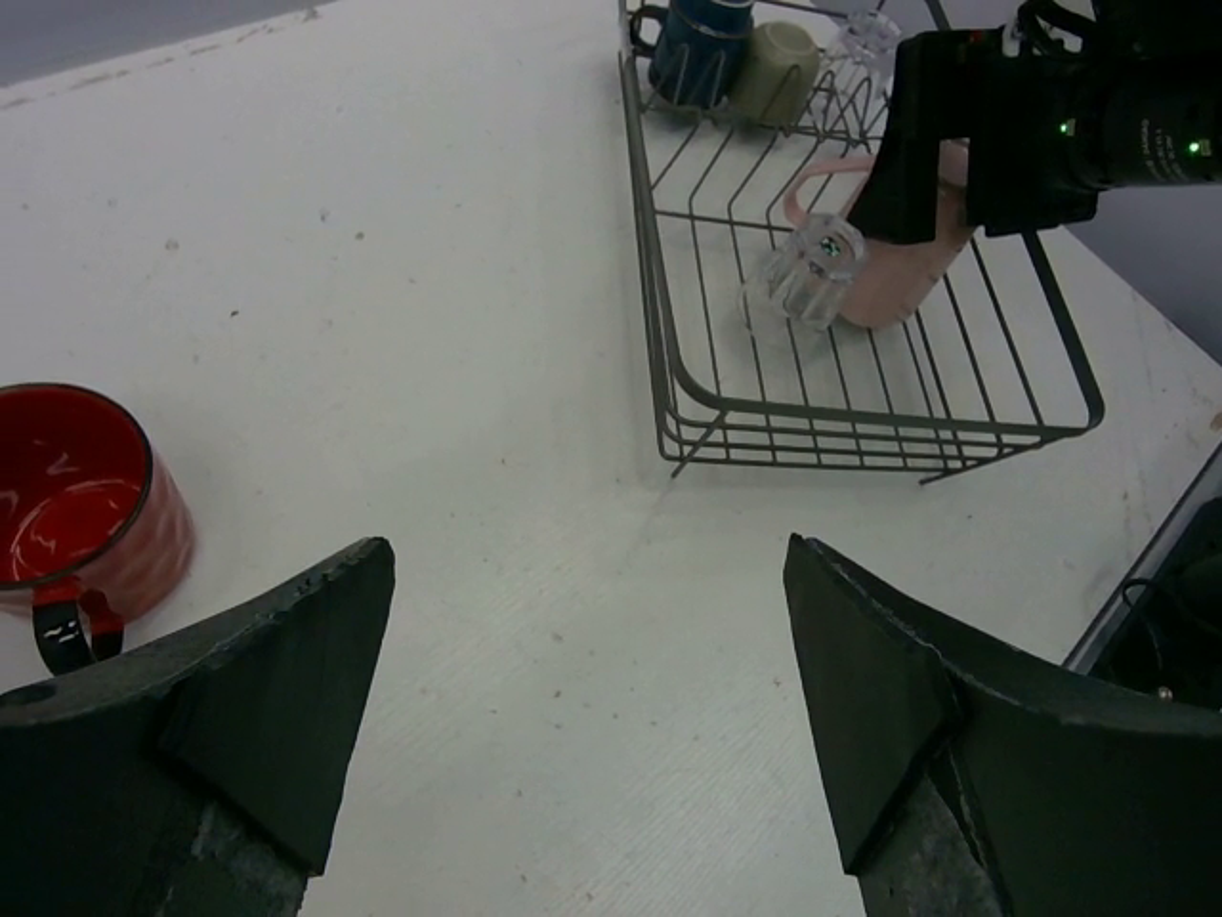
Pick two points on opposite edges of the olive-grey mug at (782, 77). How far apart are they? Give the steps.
Actual span ≈ 5.4 cm
Endpoints: (745, 63), (811, 88)
Apparent span = √((811 − 745)² + (88 − 63)²) = 71 px
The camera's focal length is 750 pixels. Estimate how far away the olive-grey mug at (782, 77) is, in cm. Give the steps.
Depth = focal length × actual span / apparent span = 750 × 5.4 / 71 = 57.0 cm
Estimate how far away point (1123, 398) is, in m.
0.583
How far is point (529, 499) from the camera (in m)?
0.424
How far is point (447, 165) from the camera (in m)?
0.520
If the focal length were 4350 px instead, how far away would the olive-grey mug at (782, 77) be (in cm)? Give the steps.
Depth = focal length × actual span / apparent span = 4350 × 5.4 / 71 = 330.8 cm
